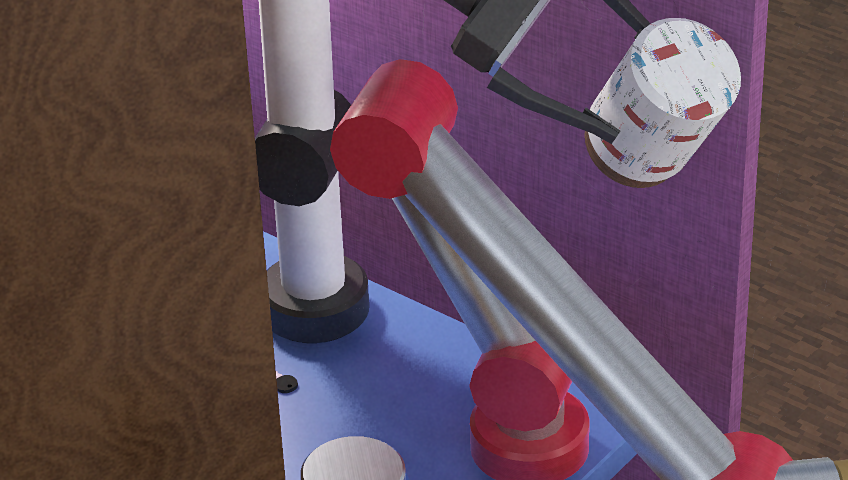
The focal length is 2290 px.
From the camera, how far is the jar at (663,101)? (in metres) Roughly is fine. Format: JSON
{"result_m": 1.7}

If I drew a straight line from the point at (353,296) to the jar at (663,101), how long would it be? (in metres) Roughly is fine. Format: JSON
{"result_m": 0.4}

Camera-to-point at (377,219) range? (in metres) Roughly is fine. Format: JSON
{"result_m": 2.2}

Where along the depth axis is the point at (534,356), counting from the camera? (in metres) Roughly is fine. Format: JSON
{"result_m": 1.8}

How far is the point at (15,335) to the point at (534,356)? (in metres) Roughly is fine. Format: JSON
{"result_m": 0.5}

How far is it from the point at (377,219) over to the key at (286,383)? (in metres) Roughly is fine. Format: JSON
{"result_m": 0.3}

